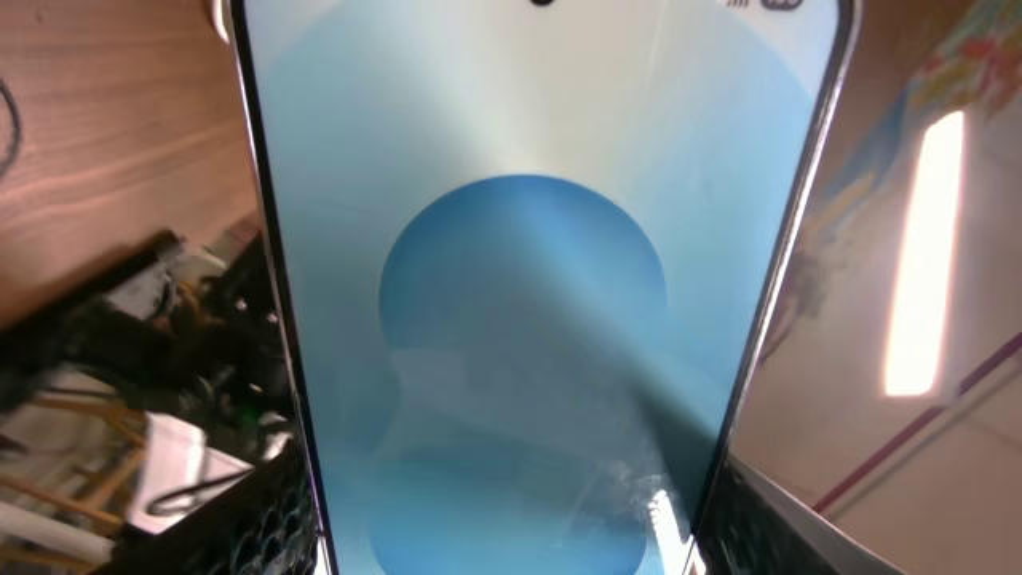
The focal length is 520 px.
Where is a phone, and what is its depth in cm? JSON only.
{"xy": [537, 157], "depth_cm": 6.6}
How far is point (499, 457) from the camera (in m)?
0.086
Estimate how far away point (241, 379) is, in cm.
43.7
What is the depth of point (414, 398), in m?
0.081
